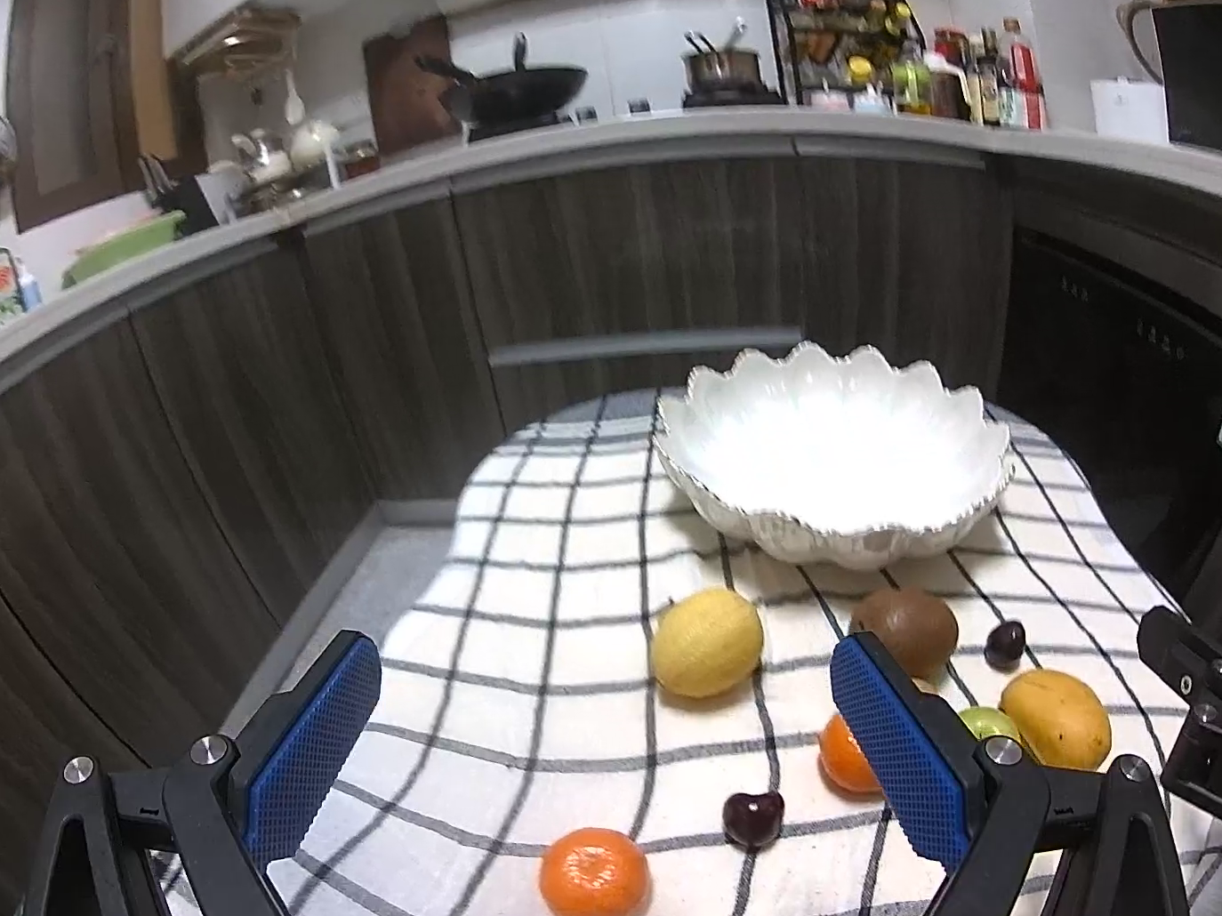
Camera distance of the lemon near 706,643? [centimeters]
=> around 26.2 centimeters
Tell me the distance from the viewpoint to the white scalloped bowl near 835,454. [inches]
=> around 18.1 inches
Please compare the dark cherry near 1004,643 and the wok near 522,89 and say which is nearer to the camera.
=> the dark cherry
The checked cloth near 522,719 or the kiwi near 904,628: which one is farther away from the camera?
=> the checked cloth
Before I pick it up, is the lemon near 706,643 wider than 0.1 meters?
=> no
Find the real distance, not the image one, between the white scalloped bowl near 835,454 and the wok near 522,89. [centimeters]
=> around 94.8 centimeters
